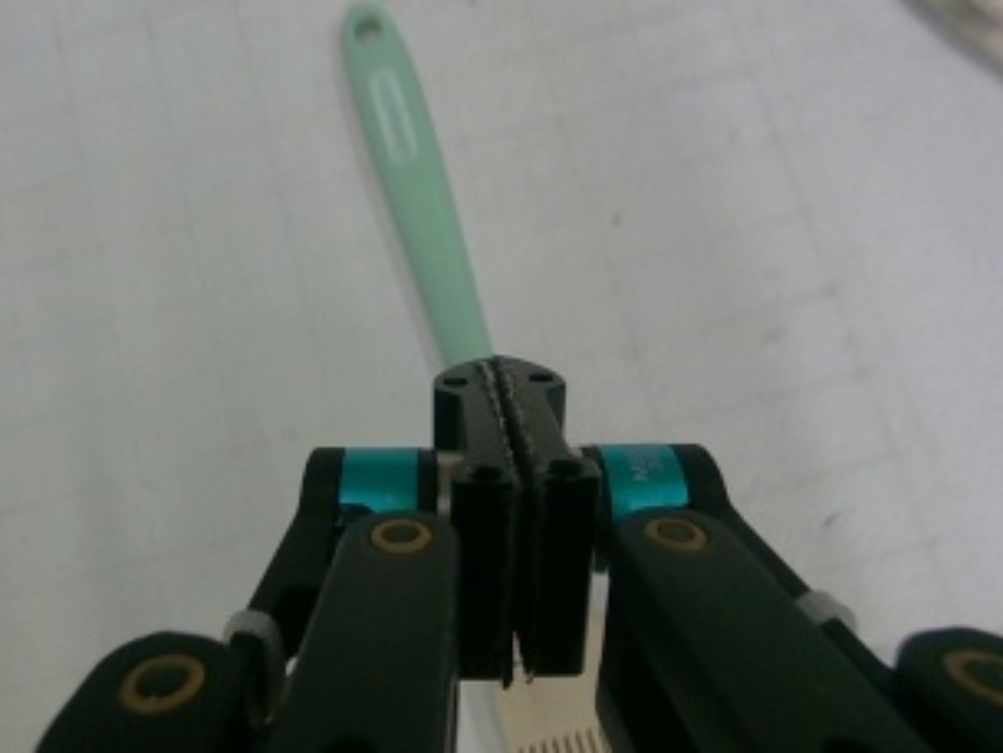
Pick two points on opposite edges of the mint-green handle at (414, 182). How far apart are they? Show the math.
Actual span ≈ 1.5 cm
Endpoints: (387, 192), (446, 172)
Apparent span = √((446 - 387)² + (192 - 172)²) = 62 px
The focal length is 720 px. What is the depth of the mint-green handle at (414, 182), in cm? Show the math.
Distance = focal length × actual span / apparent span = 720 × 1.5 / 62 = 17.4 cm
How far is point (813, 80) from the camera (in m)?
0.172
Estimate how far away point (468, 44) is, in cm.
17.9
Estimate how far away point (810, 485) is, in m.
0.157
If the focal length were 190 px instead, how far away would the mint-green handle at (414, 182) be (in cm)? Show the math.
Distance = focal length × actual span / apparent span = 190 × 1.5 / 62 = 4.6 cm
